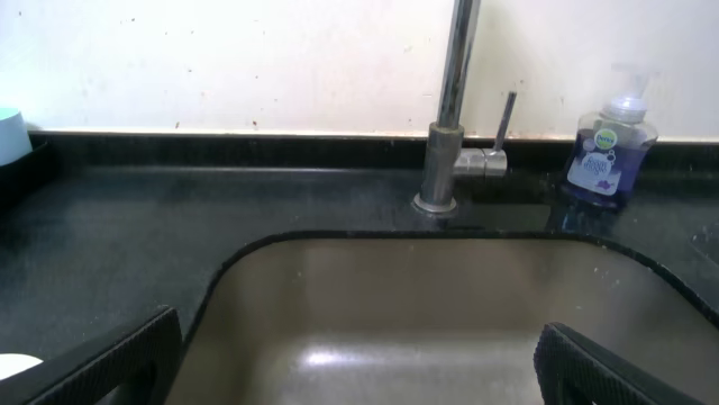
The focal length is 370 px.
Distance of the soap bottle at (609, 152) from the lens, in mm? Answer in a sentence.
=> The soap bottle at (609, 152) appears at a camera distance of 432 millimeters.
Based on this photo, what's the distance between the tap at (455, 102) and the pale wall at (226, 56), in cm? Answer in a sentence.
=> A straight line from the tap at (455, 102) to the pale wall at (226, 56) would be 28.0 centimeters long.
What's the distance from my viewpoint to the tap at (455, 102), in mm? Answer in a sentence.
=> The estimated depth of the tap at (455, 102) from the camera is 376 millimeters.
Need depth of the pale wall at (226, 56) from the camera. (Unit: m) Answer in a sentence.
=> The pale wall at (226, 56) is at a depth of 0.446 meters.
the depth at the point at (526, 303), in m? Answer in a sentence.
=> The estimated depth of the point at (526, 303) from the camera is 0.444 meters.
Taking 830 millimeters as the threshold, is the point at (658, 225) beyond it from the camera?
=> No.
